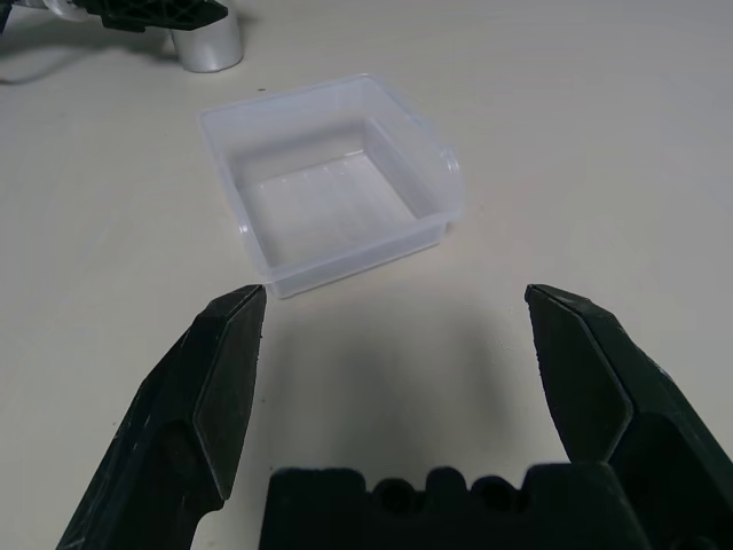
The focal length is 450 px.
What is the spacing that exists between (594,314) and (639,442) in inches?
1.14

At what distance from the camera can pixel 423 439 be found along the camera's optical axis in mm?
163

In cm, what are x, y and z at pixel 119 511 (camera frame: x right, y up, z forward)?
(-3.3, -3.2, 6.1)

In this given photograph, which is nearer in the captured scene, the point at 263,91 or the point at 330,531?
the point at 330,531

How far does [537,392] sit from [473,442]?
0.111 feet

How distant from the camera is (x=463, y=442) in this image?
0.531ft

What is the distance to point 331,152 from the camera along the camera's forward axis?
270 millimetres

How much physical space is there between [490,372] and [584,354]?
0.294 feet

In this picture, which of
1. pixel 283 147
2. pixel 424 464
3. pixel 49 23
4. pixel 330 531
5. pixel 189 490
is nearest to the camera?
pixel 330 531

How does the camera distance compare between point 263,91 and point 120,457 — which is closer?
point 120,457

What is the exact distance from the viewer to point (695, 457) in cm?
6.8

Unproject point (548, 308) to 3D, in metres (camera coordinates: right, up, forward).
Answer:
(0.047, -0.009, 0.111)

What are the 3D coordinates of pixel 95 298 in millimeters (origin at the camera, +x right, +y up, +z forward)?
(-123, -11, 209)

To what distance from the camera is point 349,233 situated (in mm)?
233

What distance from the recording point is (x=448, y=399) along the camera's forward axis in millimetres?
173

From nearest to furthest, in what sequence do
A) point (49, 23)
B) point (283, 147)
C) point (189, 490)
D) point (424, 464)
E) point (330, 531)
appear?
1. point (330, 531)
2. point (189, 490)
3. point (424, 464)
4. point (283, 147)
5. point (49, 23)

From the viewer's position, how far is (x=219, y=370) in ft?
0.286

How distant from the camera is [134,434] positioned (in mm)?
72

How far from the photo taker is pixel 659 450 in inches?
2.97

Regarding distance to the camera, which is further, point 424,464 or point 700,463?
point 424,464

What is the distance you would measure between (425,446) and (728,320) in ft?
0.468

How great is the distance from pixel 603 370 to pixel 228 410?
7.4cm

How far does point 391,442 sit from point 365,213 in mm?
123
